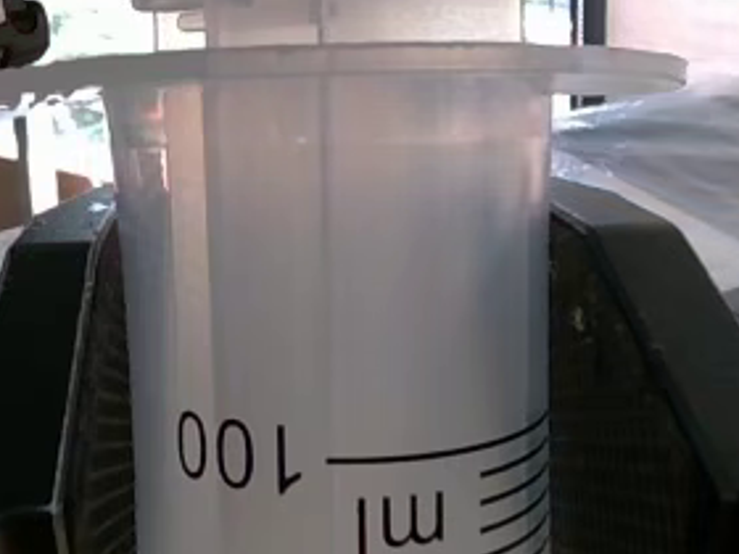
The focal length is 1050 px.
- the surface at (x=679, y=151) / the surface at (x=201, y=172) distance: 0.463m
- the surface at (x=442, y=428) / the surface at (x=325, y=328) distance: 0.012m
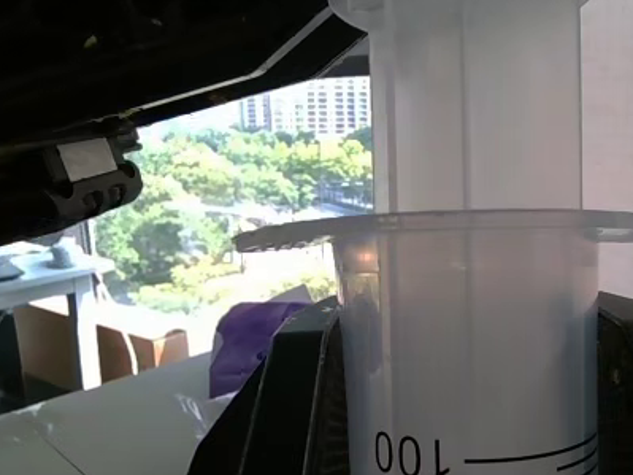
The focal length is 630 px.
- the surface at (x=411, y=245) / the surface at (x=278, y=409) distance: 0.025m
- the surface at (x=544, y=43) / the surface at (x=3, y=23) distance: 0.070m
